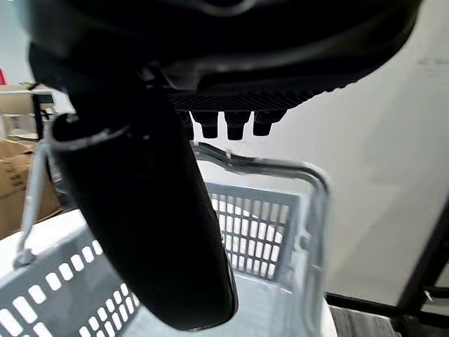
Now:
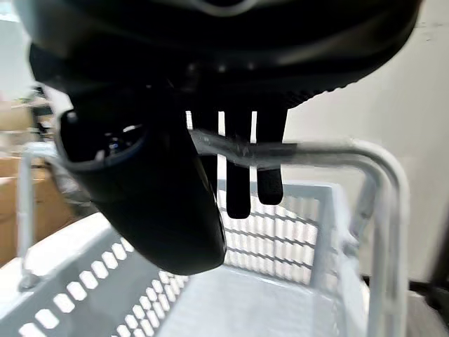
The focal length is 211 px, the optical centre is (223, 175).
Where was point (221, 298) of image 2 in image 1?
hidden
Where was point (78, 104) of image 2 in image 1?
on the gripper
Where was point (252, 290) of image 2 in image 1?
hidden
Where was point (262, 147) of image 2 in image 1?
moved
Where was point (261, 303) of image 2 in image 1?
hidden
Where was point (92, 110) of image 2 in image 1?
on the gripper
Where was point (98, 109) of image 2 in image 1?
on the gripper
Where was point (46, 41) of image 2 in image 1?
on the gripper
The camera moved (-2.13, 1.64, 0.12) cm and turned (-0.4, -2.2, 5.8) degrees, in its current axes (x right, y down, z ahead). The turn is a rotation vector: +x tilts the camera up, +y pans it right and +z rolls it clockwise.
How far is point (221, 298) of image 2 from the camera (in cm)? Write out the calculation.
Same point in image 1: hidden, so can't triangulate
Depth ~ 35.3 cm
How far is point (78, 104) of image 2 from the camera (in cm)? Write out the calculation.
Same point in image 1: it moves with the camera, so can't triangulate
Depth ~ 5.0 cm
